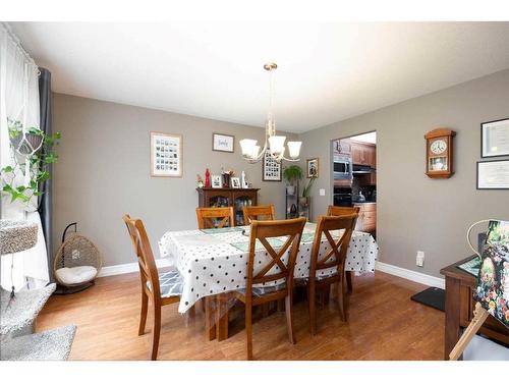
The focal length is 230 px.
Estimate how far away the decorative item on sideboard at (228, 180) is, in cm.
363.5
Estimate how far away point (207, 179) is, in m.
3.439
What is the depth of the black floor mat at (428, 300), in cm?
229.1
